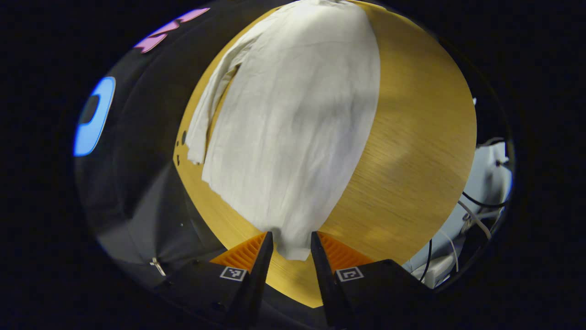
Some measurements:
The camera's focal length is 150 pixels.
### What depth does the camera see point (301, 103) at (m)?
about 0.145 m

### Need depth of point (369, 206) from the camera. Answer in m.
about 0.111 m

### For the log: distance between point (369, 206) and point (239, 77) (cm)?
about 30.4 cm

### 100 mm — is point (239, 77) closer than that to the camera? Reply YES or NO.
NO

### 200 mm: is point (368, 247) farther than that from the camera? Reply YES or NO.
NO

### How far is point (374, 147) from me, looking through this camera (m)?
about 0.110 m

